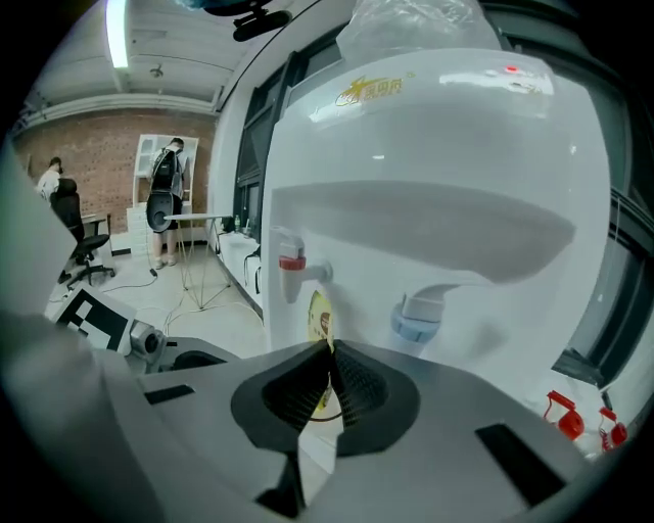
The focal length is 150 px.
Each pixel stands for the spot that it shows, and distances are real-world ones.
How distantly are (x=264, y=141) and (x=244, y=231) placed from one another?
3.828 ft

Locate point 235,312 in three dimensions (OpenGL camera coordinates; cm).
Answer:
(-78.1, -39.9, -114.2)

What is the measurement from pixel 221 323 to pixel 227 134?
2.52 meters

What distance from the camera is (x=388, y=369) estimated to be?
0.06 metres

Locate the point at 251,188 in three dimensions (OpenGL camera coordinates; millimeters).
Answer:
(-1099, 1081, -1929)

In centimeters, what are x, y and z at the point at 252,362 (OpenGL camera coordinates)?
(-4.0, -5.1, -6.8)

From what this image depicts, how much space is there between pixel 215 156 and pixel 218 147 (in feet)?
0.72

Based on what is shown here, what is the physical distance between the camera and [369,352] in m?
0.08

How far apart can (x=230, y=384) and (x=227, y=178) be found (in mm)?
2683

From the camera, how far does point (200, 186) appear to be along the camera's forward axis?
234.8 centimetres

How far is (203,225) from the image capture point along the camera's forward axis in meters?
2.67

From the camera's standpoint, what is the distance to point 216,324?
0.99 meters

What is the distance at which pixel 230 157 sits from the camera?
1774 mm

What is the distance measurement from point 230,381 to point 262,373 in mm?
15

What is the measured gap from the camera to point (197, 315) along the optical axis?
1026 mm

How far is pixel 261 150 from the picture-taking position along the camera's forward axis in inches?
61.10

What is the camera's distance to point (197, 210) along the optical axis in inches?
97.95
